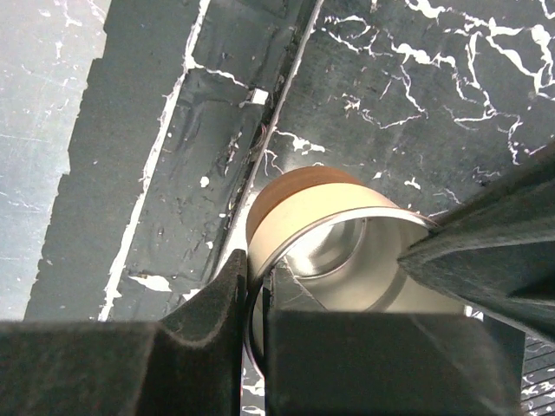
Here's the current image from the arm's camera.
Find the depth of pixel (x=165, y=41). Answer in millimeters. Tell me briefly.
250 millimetres, roughly.

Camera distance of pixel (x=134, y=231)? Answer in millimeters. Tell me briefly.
Approximately 281 millimetres.

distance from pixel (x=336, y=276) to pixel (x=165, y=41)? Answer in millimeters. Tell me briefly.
roughly 190 millimetres

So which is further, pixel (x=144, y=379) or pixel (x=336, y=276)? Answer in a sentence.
My answer is pixel (x=336, y=276).

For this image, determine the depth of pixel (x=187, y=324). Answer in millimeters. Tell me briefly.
Depth: 74 millimetres.

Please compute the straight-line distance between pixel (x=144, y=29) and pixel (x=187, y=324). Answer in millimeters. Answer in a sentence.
They're about 232 millimetres apart.

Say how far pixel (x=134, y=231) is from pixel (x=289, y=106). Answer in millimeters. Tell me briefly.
About 149 millimetres, straight-line.

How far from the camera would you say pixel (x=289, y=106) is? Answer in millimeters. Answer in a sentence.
The camera is 281 millimetres from pixel (x=289, y=106).

